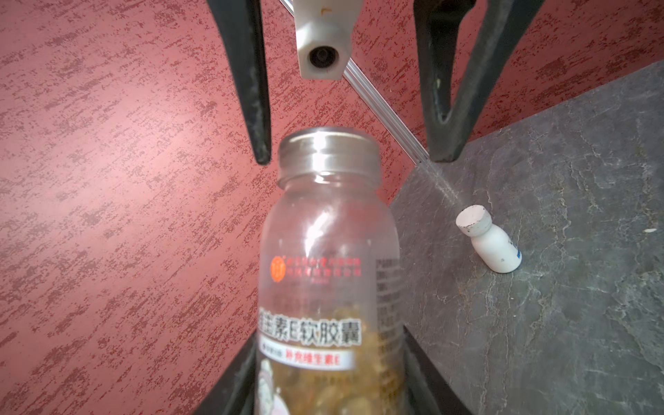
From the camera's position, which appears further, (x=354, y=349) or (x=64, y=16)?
(x=64, y=16)

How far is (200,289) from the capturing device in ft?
1.49

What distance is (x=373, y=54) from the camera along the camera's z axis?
60.5cm

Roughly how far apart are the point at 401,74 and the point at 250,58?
0.64 meters

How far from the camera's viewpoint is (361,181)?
7.8cm

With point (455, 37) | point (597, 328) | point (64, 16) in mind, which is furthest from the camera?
point (64, 16)

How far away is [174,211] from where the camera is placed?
45.1 cm

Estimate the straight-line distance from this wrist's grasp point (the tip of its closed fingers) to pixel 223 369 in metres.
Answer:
0.48

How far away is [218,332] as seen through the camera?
456 millimetres

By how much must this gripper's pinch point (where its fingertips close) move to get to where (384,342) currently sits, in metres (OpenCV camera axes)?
(0.017, -0.014, -0.027)

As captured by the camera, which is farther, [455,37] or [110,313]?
[110,313]

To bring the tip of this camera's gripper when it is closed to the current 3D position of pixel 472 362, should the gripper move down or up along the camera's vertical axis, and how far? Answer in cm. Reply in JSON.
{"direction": "down", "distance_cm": 9.0}

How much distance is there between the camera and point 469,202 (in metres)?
0.39

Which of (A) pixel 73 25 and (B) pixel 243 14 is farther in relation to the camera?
(A) pixel 73 25

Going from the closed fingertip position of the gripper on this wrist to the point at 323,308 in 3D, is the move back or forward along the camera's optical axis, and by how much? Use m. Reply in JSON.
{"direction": "back", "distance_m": 0.030}

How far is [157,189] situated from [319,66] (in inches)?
16.89

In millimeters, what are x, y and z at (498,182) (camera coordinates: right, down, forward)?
(269, -36, 370)

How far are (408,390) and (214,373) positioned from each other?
50.1cm

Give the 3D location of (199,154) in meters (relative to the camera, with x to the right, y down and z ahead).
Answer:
(-0.269, -0.100, 0.482)

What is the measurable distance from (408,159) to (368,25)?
0.35 m

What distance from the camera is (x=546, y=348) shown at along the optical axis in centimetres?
19.1

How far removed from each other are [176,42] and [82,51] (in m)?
0.16

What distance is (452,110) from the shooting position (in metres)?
0.09

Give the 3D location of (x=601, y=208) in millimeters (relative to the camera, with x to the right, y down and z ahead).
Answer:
(270, 2, 232)

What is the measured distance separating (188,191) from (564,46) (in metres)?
0.71

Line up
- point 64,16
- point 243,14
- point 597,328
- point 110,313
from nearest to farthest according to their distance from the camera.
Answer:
point 243,14
point 597,328
point 110,313
point 64,16

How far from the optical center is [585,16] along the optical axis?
0.35 metres
